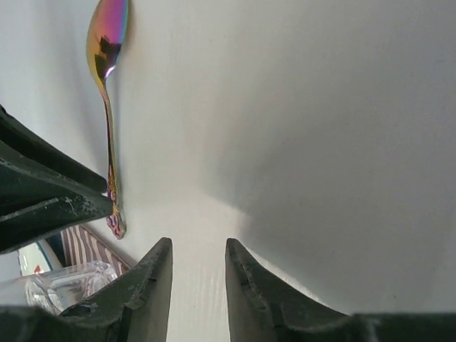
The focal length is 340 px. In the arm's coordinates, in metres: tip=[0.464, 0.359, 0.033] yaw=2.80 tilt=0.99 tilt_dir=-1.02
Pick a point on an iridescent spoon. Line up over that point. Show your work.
Iridescent spoon: pixel (108, 21)
Where the gripper would land: (229, 232)
Offset right in the image ≈ -0.094 m
Offset up in the image ≈ 0.101 m
Image right, in the arm's axes = (cos(yaw), sin(yaw)) = (cos(2.80), sin(2.80)) = (-0.942, 0.335)
Image up, in the arm's axes = (-sin(yaw), cos(yaw)) = (-0.335, -0.942)
Move = offset right × image right + offset up × image up = -0.094 × (-0.942, 0.335) + 0.101 × (-0.335, -0.942) = (0.055, -0.127) m
Goal = tip + move = (0.464, 0.359) + (0.055, -0.127) = (0.519, 0.232) m
Length of the move = √(0.055² + (-0.127)²) = 0.138 m
Lined up to begin with (within 0.02 m)? 0.138 ≥ 0.02, so no
